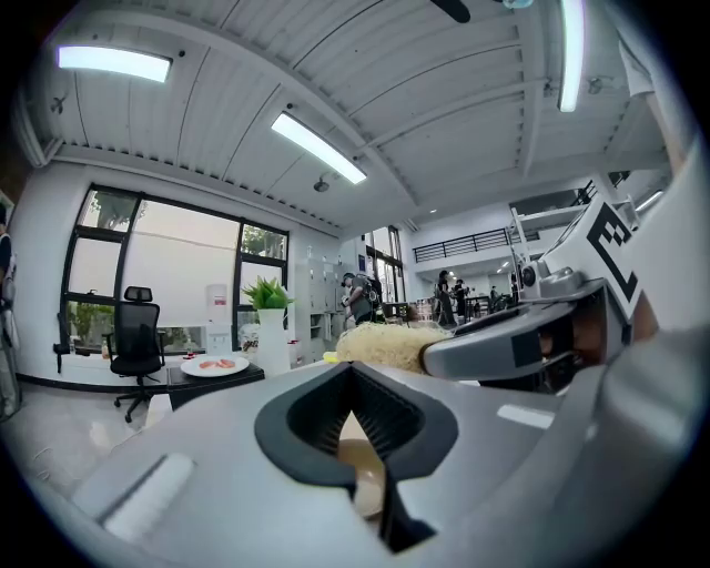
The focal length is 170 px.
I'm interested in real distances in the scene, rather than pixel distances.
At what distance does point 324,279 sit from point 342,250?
1370 millimetres

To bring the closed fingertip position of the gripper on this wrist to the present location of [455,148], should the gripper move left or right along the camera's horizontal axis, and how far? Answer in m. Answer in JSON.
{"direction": "right", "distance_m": 1.368}

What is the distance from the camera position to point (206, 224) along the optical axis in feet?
6.667

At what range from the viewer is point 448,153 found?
1.758 meters

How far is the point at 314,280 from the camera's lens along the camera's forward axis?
2.761 metres

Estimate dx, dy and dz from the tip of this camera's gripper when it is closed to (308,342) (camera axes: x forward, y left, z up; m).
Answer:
(2.413, 0.667, -0.943)

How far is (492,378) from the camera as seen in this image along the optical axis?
71mm

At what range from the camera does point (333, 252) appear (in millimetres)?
3808

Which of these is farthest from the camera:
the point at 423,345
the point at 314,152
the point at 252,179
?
the point at 252,179

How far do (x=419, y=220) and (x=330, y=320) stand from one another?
3.680 m

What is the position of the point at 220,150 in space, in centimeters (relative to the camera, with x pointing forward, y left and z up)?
(142.4, 159.6, 159.0)

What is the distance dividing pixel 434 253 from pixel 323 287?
3361mm

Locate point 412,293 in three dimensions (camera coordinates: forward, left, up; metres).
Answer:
(4.706, -1.800, -0.403)

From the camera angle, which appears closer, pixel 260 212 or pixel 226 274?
pixel 226 274

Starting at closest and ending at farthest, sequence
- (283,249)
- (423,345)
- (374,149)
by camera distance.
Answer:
(423,345), (374,149), (283,249)

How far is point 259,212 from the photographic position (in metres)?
2.561

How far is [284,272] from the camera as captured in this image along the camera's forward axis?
3080 mm

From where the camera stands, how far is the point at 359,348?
0.385ft

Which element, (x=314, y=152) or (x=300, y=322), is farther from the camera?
(x=300, y=322)

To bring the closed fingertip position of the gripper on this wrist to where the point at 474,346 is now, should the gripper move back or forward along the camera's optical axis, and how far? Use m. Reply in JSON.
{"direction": "back", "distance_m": 0.030}

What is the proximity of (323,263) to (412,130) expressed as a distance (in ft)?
7.856

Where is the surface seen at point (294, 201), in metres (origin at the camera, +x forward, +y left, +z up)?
(2.797, 1.014, 1.425)

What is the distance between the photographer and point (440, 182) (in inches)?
93.07

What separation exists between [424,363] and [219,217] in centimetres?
317.8

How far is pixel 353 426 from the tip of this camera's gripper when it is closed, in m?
0.271

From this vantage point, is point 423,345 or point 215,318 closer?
point 423,345

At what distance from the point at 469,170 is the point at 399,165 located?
1.156 m
